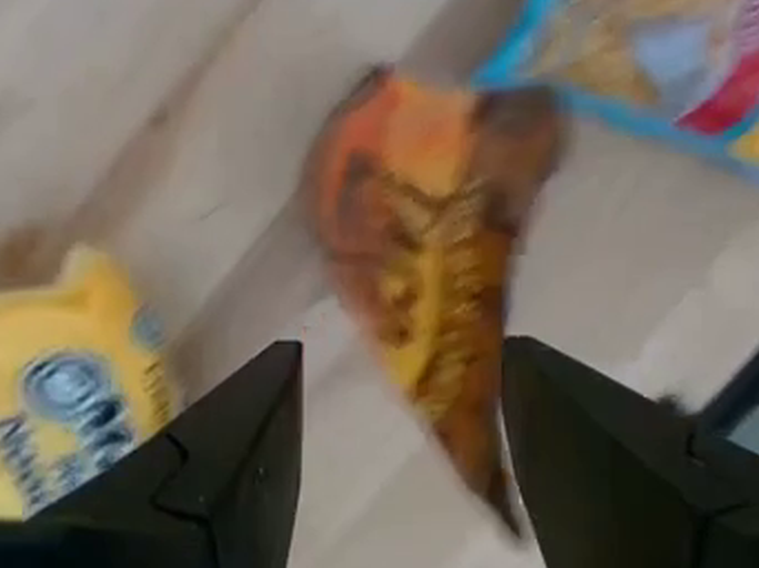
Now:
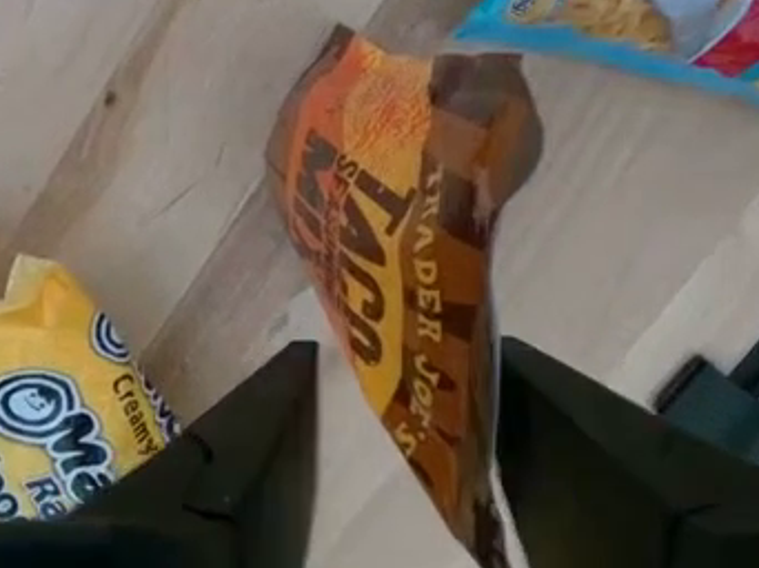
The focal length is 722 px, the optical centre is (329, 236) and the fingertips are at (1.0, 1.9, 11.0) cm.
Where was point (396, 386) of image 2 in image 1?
[423, 357]
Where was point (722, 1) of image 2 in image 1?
[699, 72]
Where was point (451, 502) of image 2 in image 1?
[470, 465]
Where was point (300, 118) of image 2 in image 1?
[340, 140]
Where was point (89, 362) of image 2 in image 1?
[126, 349]
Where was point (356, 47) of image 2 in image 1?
[395, 81]
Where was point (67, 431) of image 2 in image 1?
[97, 413]
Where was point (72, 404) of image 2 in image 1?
[105, 388]
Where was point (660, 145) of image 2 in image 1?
[644, 197]
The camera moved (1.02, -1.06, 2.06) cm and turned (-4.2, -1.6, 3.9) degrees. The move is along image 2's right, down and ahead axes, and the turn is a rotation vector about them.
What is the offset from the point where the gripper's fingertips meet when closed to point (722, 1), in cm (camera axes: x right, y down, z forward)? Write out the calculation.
Same point in image 1: (699, 72)
Lens distortion: small, but the point shifts too little to triangulate reliably
Estimated depth ≈ 16.9 cm
Right of the camera = (x - centre x) × depth / focal length = (722 - 329) × 16.9 / 722 = 9.2 cm
Down from the camera = (y - centre y) × depth / focal length = (1 - 236) × 16.9 / 722 = -5.5 cm
Offset = (right, down, depth) - fingertips = (9.2, -5.5, 16.9) - (1.0, 1.9, 11.0) = (8.2, -7.4, 5.9) cm
Would the fingertips close on that exact spot? no
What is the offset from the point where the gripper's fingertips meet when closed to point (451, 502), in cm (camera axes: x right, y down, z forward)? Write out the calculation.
Same point in image 1: (470, 465)
Lens distortion: small
Without the rotation = (470, 465) rotated by (4.2, 1.6, -3.9) degrees = (501, 399)
Shift in y = 399 - 502 = -103 px
Pixels from centre = 399 - 236 = 163 px
Depth = (focal length × move down - pixels from centre × move ahead) / shift = (722 × (-1.06) - 163 × 2.06) / (-103) = (-765.32 - 335.78) / (-103) = -1101.1 / (-103) = 10.7 cm
Right of the camera = (x - centre x) × depth / focal length = (451 - 329) × 10.7 / 722 = 1.8 cm
Down from the camera = (y - centre y) × depth / focal length = (502 - 236) × 10.7 / 722 = 3.9 cm
Offset = (right, down, depth) - fingertips = (1.8, 3.9, 10.7) - (1.0, 1.9, 11.0) = (0.8, 2.0, -0.3) cm
Would the fingertips close on that exact spot? no
